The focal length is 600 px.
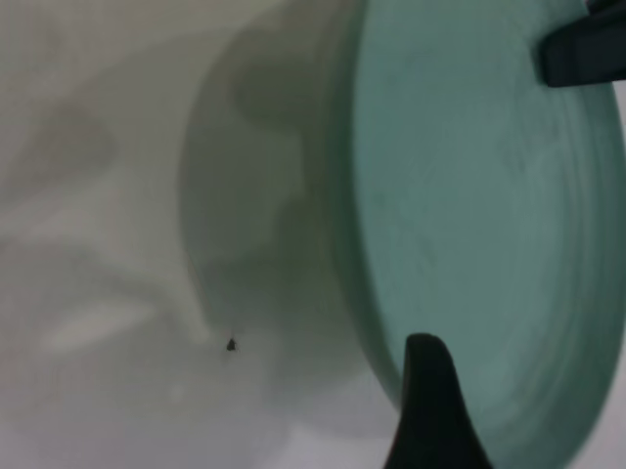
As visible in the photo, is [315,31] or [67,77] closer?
[67,77]

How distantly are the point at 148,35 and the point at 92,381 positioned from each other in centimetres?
13.0

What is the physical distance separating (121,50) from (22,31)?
1.31 inches

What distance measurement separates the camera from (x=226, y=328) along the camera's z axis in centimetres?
23.8

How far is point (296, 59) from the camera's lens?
267 millimetres

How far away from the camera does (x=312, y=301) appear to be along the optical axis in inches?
10.27

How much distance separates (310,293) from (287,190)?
0.046m

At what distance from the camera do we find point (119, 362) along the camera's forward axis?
215 mm

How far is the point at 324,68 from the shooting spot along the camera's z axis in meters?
0.275

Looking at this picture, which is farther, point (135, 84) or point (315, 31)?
point (315, 31)

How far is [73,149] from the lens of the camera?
21.3cm

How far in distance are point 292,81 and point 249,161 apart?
4.4 cm

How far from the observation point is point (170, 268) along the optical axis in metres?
0.228

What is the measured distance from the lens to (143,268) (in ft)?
0.730

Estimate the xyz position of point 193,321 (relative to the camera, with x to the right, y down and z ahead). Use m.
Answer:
(-0.049, 0.031, 0.231)

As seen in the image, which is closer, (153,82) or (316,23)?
(153,82)

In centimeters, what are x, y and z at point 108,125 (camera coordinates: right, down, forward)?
(-7.7, -4.2, 22.0)

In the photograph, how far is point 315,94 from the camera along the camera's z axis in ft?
0.889

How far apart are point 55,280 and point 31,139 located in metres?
0.049

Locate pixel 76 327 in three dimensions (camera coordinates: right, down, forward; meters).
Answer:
(-0.084, 0.030, 0.208)

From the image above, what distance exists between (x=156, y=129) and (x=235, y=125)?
3.3cm
